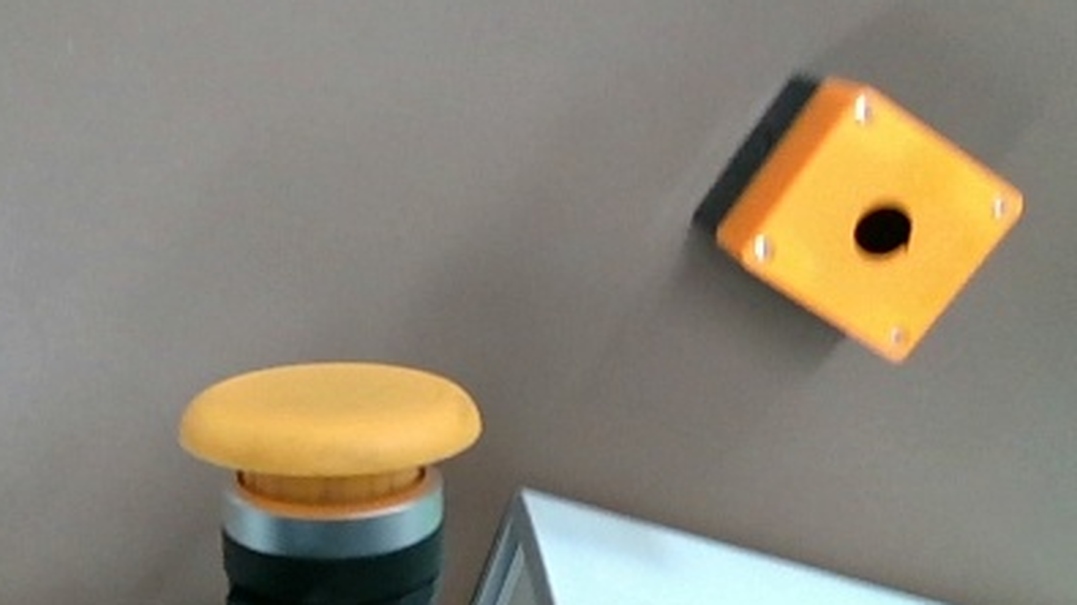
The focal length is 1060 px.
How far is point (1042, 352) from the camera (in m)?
0.46
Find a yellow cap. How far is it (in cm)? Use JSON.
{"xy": [325, 431], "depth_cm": 13.8}
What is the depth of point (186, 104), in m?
0.41
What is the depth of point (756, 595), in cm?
44.1
